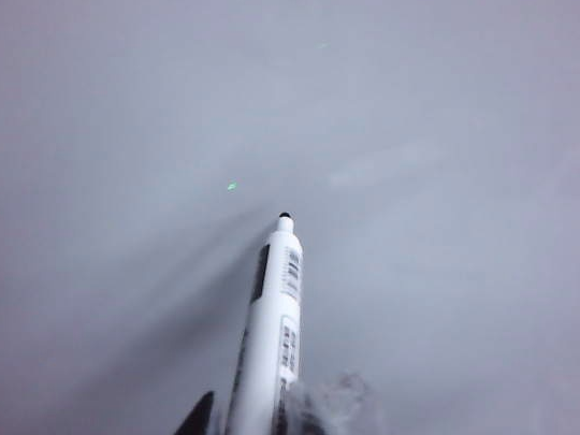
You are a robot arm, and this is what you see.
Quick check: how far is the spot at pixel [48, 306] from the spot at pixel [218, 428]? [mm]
About 232 mm.

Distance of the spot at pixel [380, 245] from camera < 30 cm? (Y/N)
Y.

